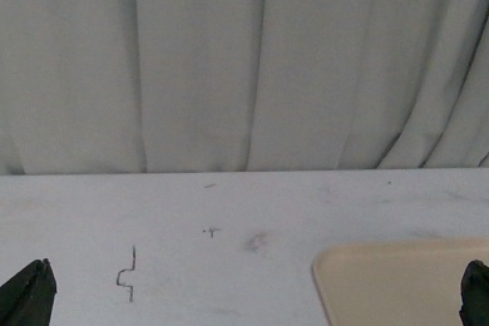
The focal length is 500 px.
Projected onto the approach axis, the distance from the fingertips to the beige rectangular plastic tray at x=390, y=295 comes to 23.8 cm.
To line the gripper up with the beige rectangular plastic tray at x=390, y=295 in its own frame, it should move 15.6 cm to the right and 25.0 cm down.
